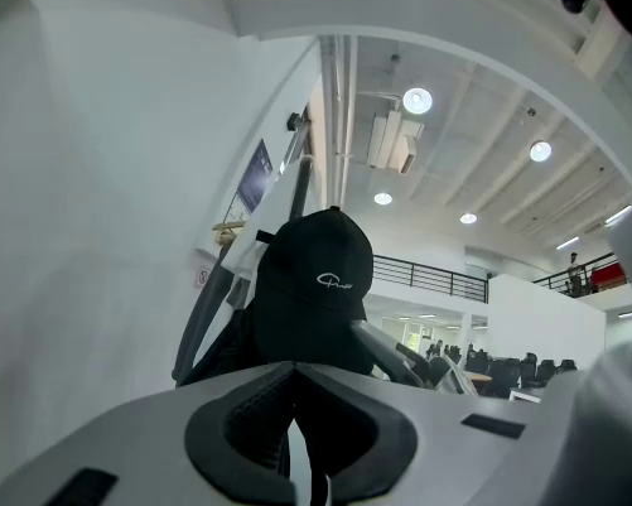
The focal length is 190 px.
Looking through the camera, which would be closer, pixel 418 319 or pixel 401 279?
pixel 401 279

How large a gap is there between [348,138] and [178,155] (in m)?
4.000

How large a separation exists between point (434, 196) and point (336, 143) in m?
3.866

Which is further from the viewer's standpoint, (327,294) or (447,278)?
(447,278)

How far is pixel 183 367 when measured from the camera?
42.1 cm

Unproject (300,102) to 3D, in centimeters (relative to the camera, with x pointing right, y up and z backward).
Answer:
(-12.3, 163.9, -181.2)

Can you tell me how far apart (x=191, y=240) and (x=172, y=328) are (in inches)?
16.81

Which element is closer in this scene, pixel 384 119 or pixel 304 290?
pixel 304 290

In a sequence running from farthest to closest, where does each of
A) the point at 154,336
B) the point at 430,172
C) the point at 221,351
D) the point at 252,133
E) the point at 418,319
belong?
the point at 418,319 > the point at 430,172 > the point at 252,133 > the point at 154,336 > the point at 221,351

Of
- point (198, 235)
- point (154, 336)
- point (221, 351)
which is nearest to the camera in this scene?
point (221, 351)

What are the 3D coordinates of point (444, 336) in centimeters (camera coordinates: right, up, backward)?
(500.7, -304.5, -628.2)

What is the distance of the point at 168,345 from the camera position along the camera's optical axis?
2.173 ft

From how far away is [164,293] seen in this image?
63.7 centimetres

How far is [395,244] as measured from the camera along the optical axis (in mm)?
6335

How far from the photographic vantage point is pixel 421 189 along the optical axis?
5661 mm

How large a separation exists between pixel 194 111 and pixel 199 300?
0.766 meters

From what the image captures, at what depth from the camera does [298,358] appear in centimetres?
20.9

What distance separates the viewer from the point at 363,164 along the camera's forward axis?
521.1 centimetres

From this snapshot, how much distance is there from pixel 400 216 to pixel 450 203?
70.42 inches

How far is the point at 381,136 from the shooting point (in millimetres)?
3990

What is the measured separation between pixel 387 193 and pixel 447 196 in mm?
2073

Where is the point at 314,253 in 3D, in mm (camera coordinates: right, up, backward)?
(-2, 0, -263)

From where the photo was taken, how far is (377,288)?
5594mm
